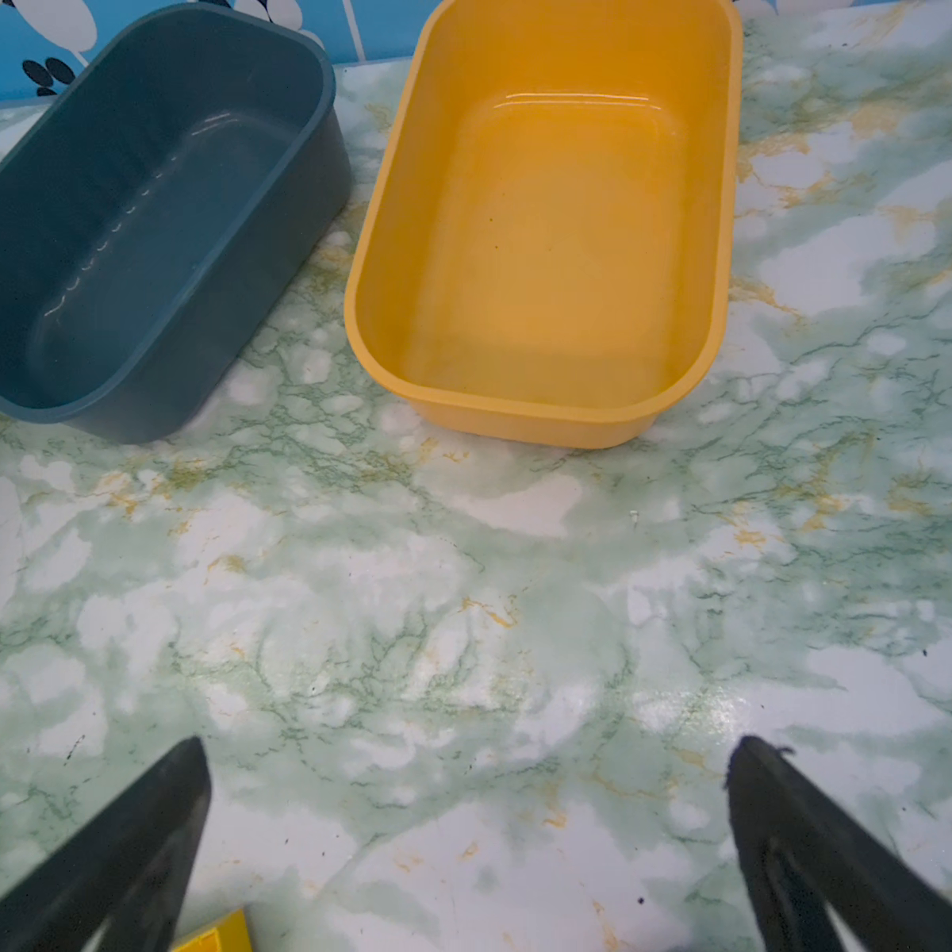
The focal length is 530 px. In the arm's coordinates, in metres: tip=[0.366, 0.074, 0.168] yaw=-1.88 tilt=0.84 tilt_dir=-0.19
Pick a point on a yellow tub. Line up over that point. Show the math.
Yellow tub: pixel (543, 269)
Where the gripper would land: (501, 714)
Error right in the picture ≈ 0.031 m
Error up in the picture ≈ 0.218 m
Picture right, in the arm's axes = (cos(yaw), sin(yaw)) = (cos(-1.88), sin(-1.88)) = (-0.304, -0.953)
Picture up, in the arm's axes = (-sin(yaw), cos(yaw)) = (0.953, -0.304)
Move = error right × picture right + error up × picture up = 0.031 × (-0.304, -0.953) + 0.218 × (0.953, -0.304) = (0.198, -0.096) m
Target = tip + move = (0.366, 0.074) + (0.198, -0.096) = (0.564, -0.022) m
Distance to move = √(0.198² + (-0.096)²) = 0.220 m
Already lined up (within 0.02 m)? 0.220 ≥ 0.02, so no
